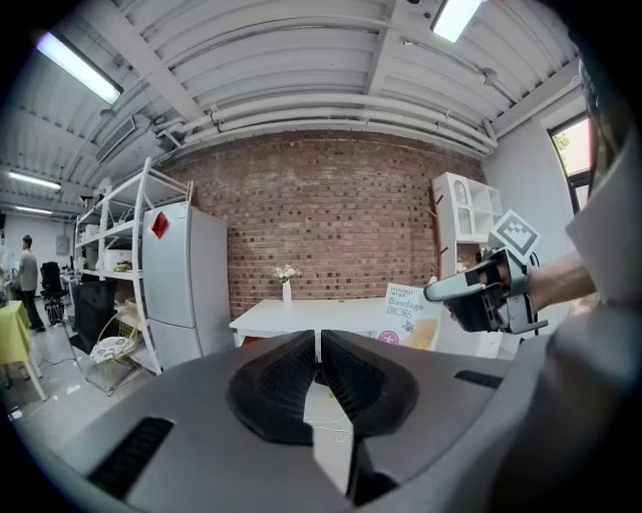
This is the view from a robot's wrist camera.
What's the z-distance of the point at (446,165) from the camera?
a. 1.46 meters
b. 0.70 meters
a.
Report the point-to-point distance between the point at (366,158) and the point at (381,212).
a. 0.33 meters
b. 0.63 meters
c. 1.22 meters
b.
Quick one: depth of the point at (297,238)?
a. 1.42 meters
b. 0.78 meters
a.
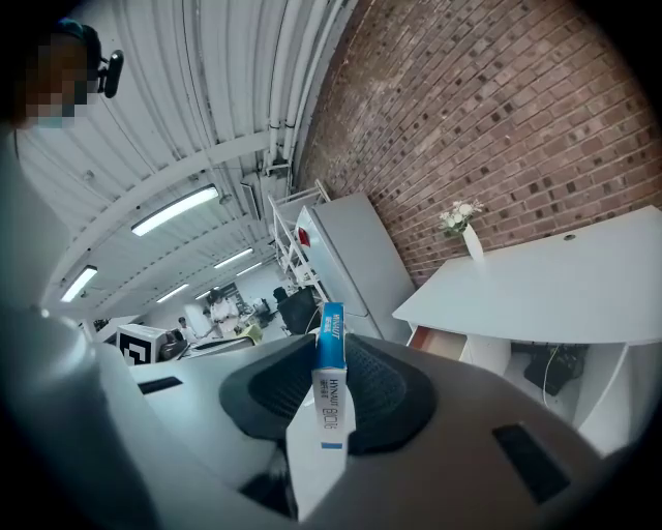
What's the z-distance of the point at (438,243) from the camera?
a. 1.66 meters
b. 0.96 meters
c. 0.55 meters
b.
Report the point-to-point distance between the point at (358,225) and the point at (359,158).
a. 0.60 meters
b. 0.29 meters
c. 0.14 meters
a.
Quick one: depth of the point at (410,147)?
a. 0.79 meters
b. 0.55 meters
a.
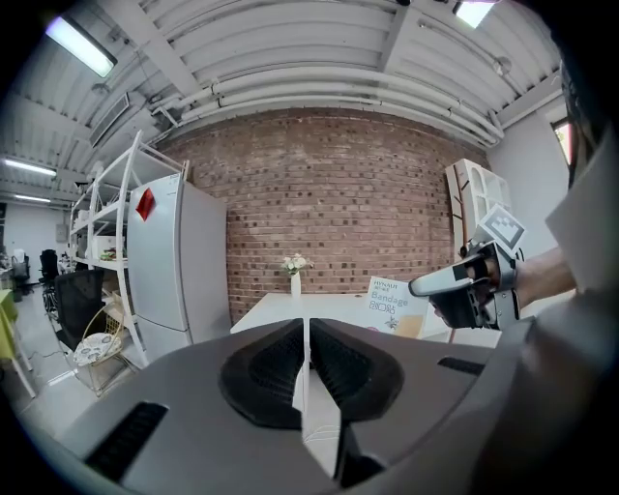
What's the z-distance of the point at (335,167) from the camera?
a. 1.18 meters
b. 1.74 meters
a.
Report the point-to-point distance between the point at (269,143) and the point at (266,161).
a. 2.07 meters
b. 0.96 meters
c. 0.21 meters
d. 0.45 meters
c.
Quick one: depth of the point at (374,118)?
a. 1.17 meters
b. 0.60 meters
a.
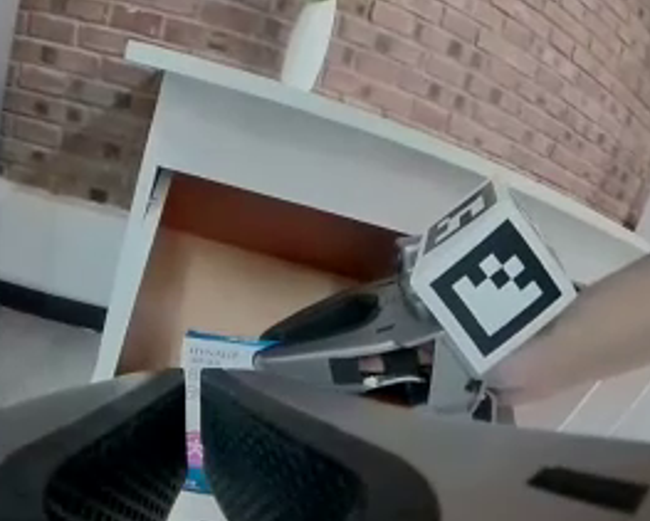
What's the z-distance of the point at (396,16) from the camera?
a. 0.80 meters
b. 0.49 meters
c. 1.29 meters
a.
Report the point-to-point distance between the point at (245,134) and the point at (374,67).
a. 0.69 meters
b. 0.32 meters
a.
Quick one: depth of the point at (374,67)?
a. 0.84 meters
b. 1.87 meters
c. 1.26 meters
a.
